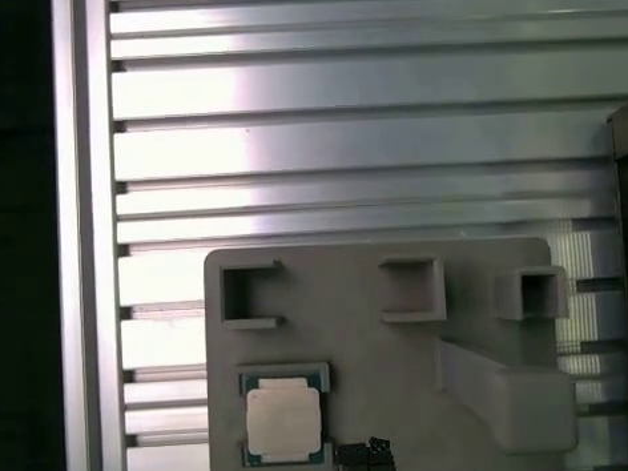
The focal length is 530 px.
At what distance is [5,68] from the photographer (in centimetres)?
121.6

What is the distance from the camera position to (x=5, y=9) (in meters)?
1.231

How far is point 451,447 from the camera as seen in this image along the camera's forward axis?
0.317 metres

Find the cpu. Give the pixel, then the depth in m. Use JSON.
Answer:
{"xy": [282, 419], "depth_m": 0.305}

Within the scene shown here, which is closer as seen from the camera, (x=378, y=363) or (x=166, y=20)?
(x=378, y=363)

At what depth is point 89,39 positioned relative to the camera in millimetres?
352

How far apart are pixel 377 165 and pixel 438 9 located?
112 mm

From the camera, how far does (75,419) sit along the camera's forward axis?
1.074ft

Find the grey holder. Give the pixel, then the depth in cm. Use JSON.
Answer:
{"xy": [409, 369], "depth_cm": 32.2}

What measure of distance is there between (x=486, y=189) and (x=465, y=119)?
0.048 metres

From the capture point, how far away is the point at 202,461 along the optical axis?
0.324 meters

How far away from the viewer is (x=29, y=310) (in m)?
1.170

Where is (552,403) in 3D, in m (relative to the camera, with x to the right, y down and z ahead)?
(0.086, 0.060, 0.183)

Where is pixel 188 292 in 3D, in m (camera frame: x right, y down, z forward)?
(-0.079, 0.036, 0.336)

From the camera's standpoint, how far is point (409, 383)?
321 millimetres

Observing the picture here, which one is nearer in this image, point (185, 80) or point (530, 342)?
point (530, 342)

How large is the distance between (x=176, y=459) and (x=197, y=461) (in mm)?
13

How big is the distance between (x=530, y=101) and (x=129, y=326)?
0.972 ft
